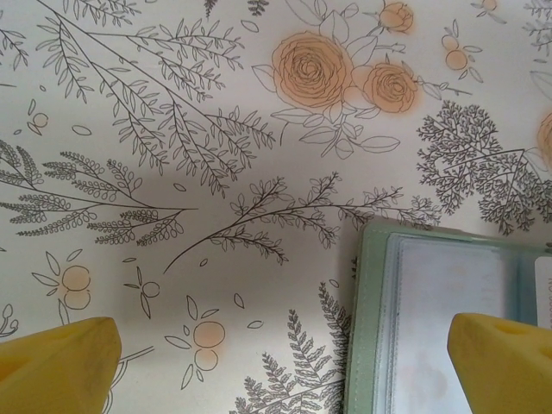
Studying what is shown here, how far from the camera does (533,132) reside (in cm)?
17.9

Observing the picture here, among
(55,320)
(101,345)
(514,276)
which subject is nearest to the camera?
(101,345)

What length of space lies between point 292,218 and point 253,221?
0.018 metres

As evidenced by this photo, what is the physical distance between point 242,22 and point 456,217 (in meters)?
0.141

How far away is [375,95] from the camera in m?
0.166

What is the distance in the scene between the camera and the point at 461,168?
169 mm

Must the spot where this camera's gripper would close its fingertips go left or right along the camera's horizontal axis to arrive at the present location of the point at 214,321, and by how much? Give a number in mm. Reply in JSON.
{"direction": "left", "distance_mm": 29}

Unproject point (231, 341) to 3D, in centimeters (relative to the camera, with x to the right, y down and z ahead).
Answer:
(-2.0, 5.6, 14.1)

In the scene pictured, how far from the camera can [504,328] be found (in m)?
0.080

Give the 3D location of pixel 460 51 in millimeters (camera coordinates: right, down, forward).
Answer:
(97, -84, 178)

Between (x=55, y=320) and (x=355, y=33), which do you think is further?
(x=355, y=33)

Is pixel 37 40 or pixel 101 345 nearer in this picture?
pixel 101 345

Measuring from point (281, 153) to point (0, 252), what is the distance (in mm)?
121

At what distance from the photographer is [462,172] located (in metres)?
0.169

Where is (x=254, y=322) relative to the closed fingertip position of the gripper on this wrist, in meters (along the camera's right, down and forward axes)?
(-0.012, 0.015, 0.050)

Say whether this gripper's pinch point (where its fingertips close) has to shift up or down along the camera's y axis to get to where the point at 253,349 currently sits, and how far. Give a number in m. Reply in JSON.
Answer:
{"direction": "down", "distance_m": 0.026}

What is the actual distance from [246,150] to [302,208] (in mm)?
36

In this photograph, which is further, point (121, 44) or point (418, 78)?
point (418, 78)

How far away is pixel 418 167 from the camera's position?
0.165m

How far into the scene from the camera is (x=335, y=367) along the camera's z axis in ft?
0.480

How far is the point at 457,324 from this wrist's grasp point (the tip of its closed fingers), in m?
0.048

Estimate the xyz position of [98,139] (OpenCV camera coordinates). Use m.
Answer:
(-0.077, -0.029, 0.142)

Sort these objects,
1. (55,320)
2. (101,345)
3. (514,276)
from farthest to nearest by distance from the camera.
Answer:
(514,276) → (55,320) → (101,345)

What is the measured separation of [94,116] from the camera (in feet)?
0.469

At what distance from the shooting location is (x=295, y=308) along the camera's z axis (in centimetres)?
14.7

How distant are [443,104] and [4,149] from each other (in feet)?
0.664
